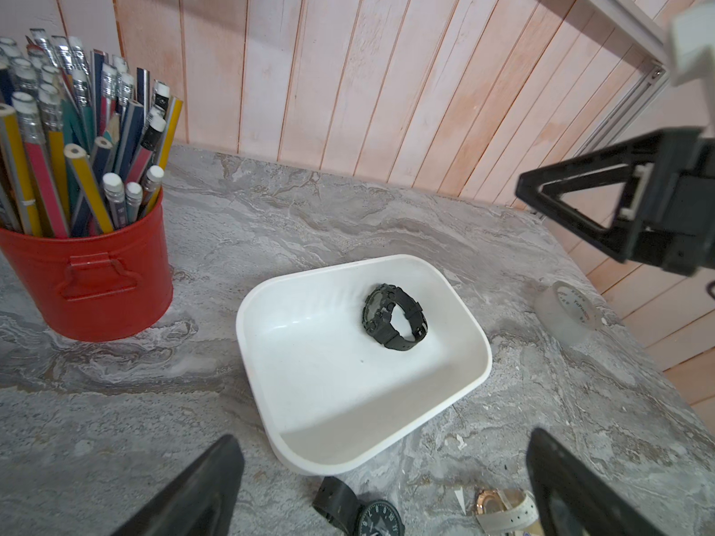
Query: left/right distance from the fingertips to the red pencil cup
Result: left 19.5 cm
Query: To get my fingers lined up with the white storage box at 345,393, which way and how far do I move sideways?
Result: left 3.8 cm
Query: What's the remaining forward stroke to the red pencil cup?
Result: about 11.9 cm
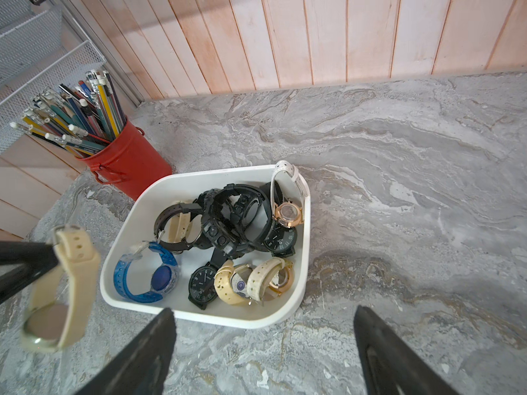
Query: left/right distance from the fingertips to the black-dial watch at 281,239
Result: right 1.4 cm
Query: To get my fingers lined up with the storage box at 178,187, which way and how far do I move sideways?
Result: left 13.5 cm
Query: What's the remaining forward stroke to the black-dial watch at 281,239?
Result: about 13.8 cm
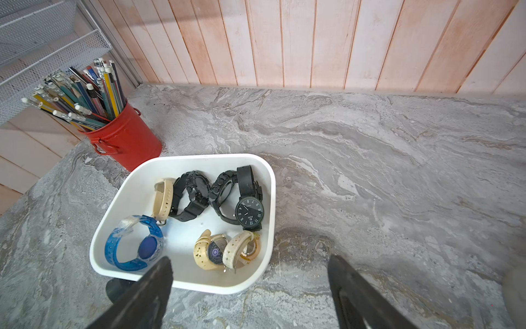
Query: left/right distance from the fingertips to the blue watch at 150,247
Result: left 15.5 cm
Query: To get my fingers lined up with the red pencil cup, which way and how far do I move sideways?
Result: left 24.2 cm
Query: What's the remaining forward stroke to the blue watch at 150,247?
Result: about 13.1 cm
